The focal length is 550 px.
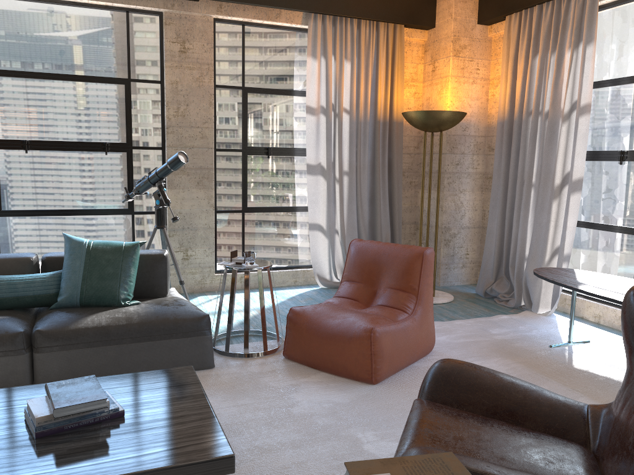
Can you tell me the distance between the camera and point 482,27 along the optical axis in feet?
19.0

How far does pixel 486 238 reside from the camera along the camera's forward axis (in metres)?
5.73

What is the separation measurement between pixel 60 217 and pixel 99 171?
55 centimetres

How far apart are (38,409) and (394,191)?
4.50 metres

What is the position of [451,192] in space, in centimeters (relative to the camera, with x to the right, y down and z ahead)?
(146, -49, 594)

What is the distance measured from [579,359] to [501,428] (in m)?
2.25

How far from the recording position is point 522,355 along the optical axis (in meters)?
3.86

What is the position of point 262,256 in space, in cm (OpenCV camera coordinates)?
(-58, 20, 586)

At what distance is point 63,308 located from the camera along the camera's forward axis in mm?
3446

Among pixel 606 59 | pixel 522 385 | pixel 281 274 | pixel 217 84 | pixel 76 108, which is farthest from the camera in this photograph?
pixel 281 274

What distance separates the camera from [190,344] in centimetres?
345

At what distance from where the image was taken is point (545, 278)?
396 cm

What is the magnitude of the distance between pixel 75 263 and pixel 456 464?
9.64 ft

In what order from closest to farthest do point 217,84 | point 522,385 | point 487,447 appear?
1. point 487,447
2. point 522,385
3. point 217,84

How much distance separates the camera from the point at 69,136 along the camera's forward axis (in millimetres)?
5011

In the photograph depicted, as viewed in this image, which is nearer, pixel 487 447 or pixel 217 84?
pixel 487 447

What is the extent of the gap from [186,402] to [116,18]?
404 centimetres

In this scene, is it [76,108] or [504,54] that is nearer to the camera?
[76,108]

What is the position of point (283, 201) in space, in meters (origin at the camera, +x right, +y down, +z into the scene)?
(-0.36, -0.39, 5.86)

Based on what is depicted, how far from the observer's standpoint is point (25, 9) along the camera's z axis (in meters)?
4.75

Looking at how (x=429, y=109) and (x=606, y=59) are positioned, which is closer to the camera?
(x=606, y=59)

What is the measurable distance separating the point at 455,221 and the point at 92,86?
153 inches

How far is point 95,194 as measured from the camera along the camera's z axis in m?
5.16
